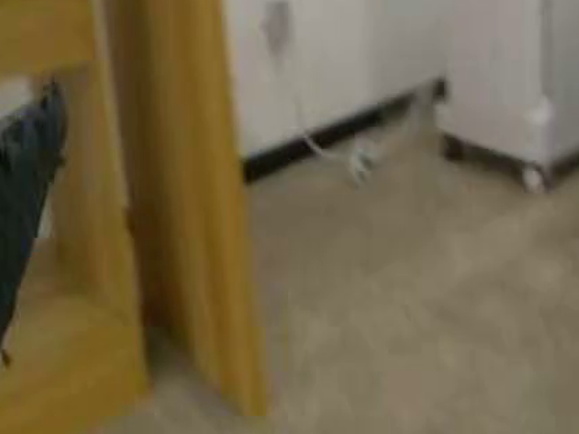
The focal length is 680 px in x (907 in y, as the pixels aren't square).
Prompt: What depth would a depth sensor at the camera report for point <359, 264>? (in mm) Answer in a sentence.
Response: In this image, the depth of point <359, 264> is roughly 1173 mm.

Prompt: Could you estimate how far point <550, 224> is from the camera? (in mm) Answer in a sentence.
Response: In camera coordinates, point <550, 224> has a depth of 1179 mm.

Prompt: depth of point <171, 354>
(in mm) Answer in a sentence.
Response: Point <171, 354> sits 1037 mm from the camera.

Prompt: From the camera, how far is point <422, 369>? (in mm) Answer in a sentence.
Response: Looking through the camera, point <422, 369> is about 923 mm away.

